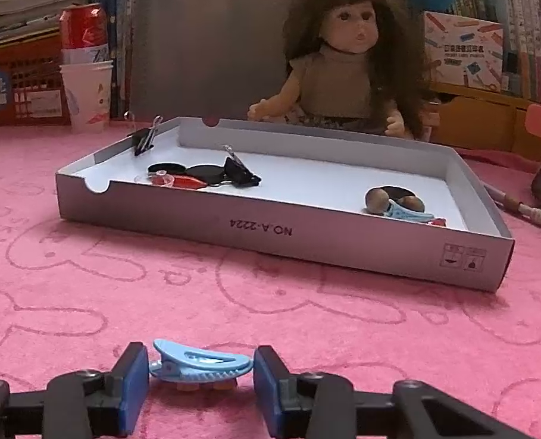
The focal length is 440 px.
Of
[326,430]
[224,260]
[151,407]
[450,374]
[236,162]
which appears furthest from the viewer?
[236,162]

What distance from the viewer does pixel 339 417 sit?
78mm

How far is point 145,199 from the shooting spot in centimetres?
27.4

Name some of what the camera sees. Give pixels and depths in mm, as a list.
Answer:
- black binder clip (242, 172): 373 mm
- brown-haired doll (348, 65): 498 mm

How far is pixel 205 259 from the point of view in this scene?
259 millimetres

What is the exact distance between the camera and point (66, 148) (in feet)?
1.607

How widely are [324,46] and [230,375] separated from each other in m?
0.446

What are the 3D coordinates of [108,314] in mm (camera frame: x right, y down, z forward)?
(-78, 46, 202)

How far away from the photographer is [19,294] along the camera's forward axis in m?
0.210

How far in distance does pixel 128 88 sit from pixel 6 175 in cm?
28.3

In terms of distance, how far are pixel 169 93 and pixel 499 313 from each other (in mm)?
537

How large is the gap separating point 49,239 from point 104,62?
0.380 meters

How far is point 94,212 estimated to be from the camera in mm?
286

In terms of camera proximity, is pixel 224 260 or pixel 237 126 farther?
pixel 237 126

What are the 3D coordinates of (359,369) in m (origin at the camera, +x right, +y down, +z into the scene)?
(0.041, 0.064, 0.184)

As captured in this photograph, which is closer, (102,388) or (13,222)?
(102,388)

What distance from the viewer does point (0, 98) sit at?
64.1 centimetres

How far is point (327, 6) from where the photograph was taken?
46.2cm
